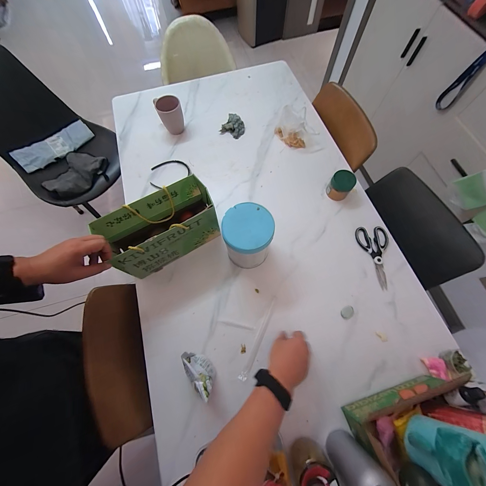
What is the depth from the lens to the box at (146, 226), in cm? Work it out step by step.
Edge pixels: (110, 263), (215, 209)
Actual span parallel to the image plane ≈ 33.0 cm
Span in the image = √((215 - 110)² + (263 - 209)²) = 118 px
Focal length ≈ 220 px
Distance from the camera = focal length × actual span / span in the image = 220 × 33.0 / 118 = 61.5 cm
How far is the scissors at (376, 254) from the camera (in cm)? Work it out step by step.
Edge pixels: (355, 229), (387, 289)
Actual span parallel to the image plane ≈ 20.6 cm
Span in the image = √((387 - 355)² + (289 - 229)²) = 68 px
Distance from the camera = focal length × actual span / span in the image = 220 × 20.6 / 68 = 66.6 cm
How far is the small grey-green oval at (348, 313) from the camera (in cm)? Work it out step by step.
Edge pixels: (347, 305), (347, 320)
Actual span parallel to the image plane ≈ 4.1 cm
Span in the image = 320 - 305 = 15 px
Distance from the camera = focal length × actual span / span in the image = 220 × 4.1 / 15 = 60.1 cm
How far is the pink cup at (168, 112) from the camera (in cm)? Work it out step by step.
Edge pixels: (163, 95), (178, 135)
Actual span parallel to the image plane ≈ 16.0 cm
Span in the image = √((178 - 163)² + (135 - 95)²) = 43 px
Distance from the camera = focal length × actual span / span in the image = 220 × 16.0 / 43 = 81.9 cm
